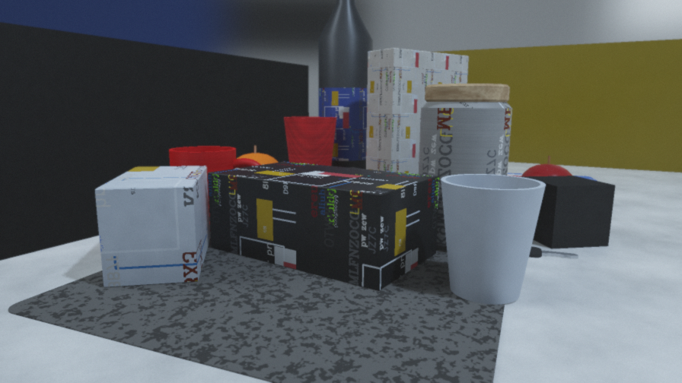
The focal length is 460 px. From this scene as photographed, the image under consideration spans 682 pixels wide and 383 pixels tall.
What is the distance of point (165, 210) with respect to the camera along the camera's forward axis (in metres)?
0.323

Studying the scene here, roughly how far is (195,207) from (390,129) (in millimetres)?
360

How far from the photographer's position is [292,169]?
428 mm

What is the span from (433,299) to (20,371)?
0.234 m

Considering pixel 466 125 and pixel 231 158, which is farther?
pixel 231 158

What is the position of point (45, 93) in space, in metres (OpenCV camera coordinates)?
(-0.460, -0.153, 0.720)

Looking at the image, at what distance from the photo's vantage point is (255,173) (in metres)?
0.398

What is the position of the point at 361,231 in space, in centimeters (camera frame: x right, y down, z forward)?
(1.4, 2.8, 32.3)

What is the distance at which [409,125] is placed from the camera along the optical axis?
651 mm

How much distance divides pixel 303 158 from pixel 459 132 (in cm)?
33.0

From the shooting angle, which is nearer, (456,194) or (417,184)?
(456,194)

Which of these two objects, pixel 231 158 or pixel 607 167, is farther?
pixel 607 167

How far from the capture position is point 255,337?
0.843 feet

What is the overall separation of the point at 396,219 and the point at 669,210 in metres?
0.454

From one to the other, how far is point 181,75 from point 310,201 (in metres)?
0.717

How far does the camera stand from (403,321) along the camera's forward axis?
27.7 cm

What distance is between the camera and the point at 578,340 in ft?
0.849

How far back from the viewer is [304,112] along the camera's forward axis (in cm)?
134.7

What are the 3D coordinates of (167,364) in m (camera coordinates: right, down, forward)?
(-0.087, 0.087, 0.232)

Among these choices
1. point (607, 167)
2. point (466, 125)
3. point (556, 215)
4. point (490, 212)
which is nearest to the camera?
point (490, 212)

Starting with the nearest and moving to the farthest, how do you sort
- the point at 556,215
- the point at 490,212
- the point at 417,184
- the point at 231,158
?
the point at 490,212
the point at 417,184
the point at 556,215
the point at 231,158

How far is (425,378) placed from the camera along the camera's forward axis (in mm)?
220
